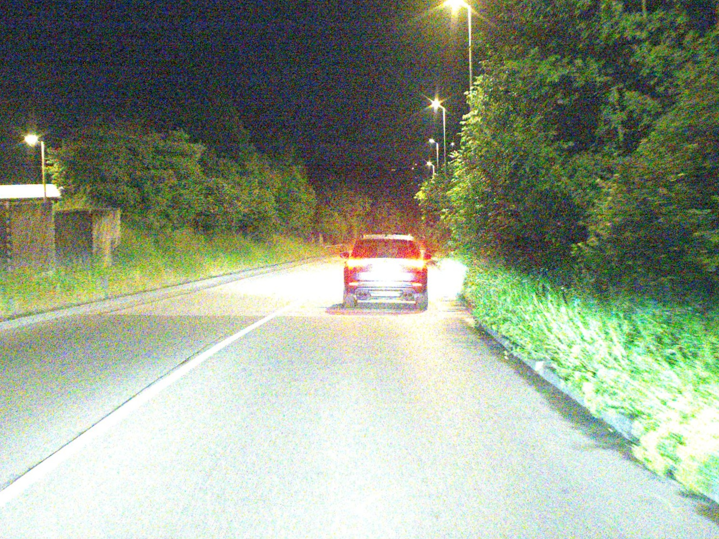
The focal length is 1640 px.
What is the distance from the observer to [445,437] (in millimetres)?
12641

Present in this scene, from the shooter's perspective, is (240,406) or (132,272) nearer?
(240,406)

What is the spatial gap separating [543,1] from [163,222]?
35.2 metres

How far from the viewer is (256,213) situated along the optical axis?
69611mm

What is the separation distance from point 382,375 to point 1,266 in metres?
13.5

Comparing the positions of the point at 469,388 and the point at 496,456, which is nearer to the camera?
the point at 496,456

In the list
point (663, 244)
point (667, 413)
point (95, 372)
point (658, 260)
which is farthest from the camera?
point (95, 372)

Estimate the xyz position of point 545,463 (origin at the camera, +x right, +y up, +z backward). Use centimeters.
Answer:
(126, -131, -1119)

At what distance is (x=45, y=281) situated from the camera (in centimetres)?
2950

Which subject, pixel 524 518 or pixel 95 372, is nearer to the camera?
pixel 524 518

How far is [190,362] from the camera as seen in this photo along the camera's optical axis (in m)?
19.6

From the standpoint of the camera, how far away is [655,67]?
1916 cm

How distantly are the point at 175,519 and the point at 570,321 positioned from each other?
25.0 ft

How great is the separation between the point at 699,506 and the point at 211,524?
287 centimetres

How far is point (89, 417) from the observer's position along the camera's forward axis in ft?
44.8

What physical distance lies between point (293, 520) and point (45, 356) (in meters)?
12.1

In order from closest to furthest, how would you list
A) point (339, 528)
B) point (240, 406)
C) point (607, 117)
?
point (339, 528), point (240, 406), point (607, 117)

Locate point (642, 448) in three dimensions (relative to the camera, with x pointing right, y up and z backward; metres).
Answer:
(2.02, -1.27, -11.75)

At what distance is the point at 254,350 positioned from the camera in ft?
71.4

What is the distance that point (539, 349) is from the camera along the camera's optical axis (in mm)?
18909

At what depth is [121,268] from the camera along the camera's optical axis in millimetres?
38766

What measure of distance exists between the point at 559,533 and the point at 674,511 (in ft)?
3.33

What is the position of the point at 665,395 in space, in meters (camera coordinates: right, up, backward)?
(2.10, -0.86, -11.27)
